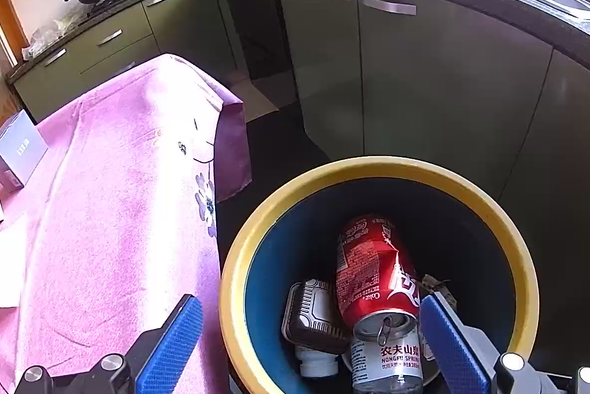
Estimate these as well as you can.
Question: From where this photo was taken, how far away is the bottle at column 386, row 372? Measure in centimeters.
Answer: 23.7cm.

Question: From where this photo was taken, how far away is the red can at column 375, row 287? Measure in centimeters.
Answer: 23.9cm.

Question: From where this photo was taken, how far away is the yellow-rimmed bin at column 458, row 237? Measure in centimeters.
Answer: 25.9cm.

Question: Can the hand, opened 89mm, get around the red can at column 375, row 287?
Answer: Yes.

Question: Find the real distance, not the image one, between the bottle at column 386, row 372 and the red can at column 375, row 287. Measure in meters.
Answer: 0.079m.

